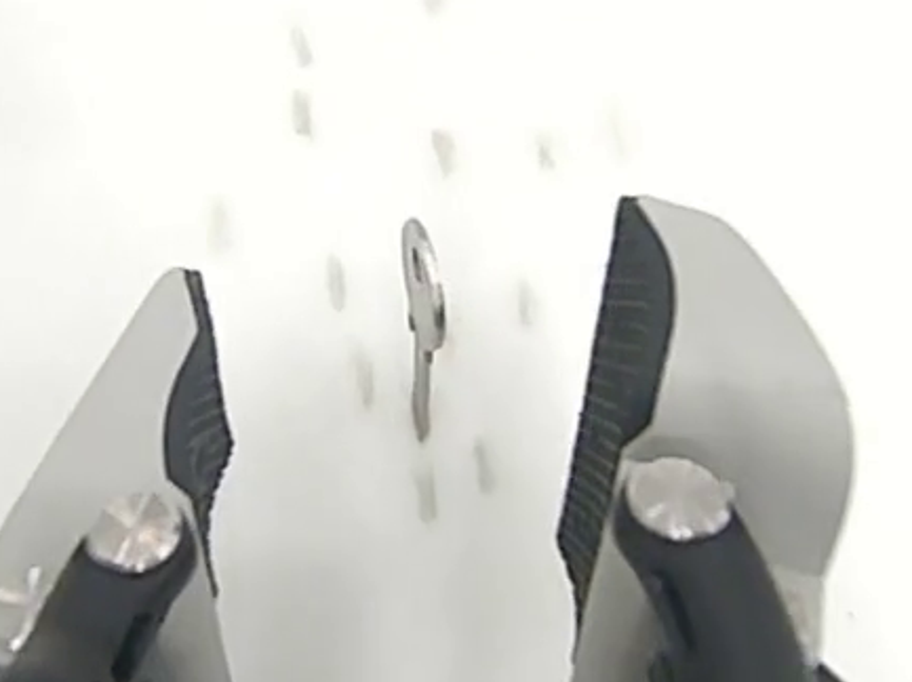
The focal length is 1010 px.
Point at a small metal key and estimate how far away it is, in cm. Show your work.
Pixel: (426, 325)
Endpoints: (419, 221), (431, 399)
Apparent size = √((431 − 419)² + (399 − 221)²) = 178 px
True size ≈ 3.0 cm
Distance from the camera = focal length × true size / apparent size = 1010 × 3.0 / 178 = 17.0 cm
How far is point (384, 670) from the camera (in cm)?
15.2
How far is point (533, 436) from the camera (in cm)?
16.3
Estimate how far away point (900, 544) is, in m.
0.161
